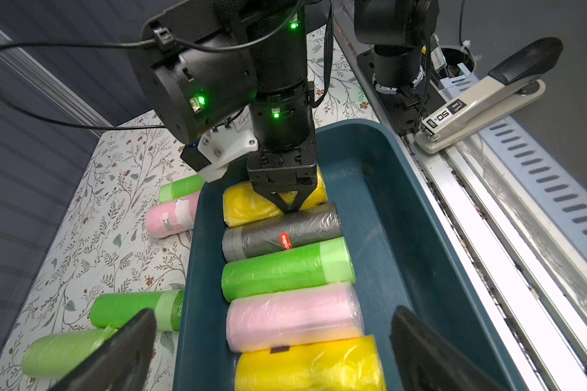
Q: aim check on the green roll at (312,265), tolerance 47 millimeters
Reply YES or NO.
A: NO
Q: aim check on the pink roll at (308,315), tolerance 50 millimeters
Reply YES or NO.
A: NO
Q: aim check on the yellow roll at (333,368), tolerance 50 millimeters
Reply YES or NO.
A: NO
Q: fingertips to the pink roll at (308,315), forward component along the gripper's pointing direction only, in mm?
A: about 78 millimeters
Q: Along the gripper's pointing direction, would the yellow roll at (333,368) lie beyond a 25 millimeters advance? Reply YES or NO.
A: YES
Q: Range to the green roll at (312,265), in mm?
A: about 242 millimeters
